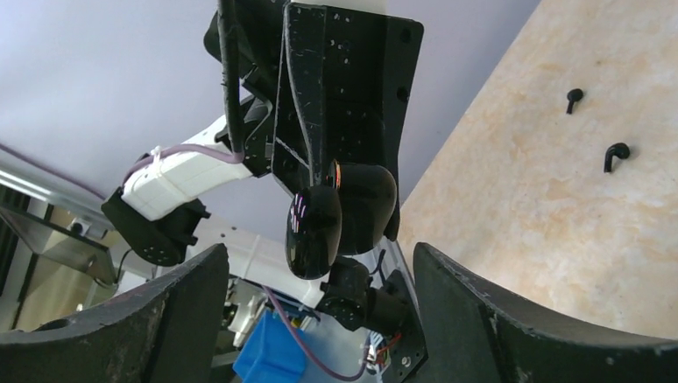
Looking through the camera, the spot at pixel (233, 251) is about 50.5 cm away.
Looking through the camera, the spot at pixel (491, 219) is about 51.5 cm away.
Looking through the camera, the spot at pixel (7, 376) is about 4.7 cm away.
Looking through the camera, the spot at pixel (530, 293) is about 40.2 cm away.
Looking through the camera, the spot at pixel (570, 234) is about 39.1 cm away.
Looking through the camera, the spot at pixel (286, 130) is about 22.8 cm away.
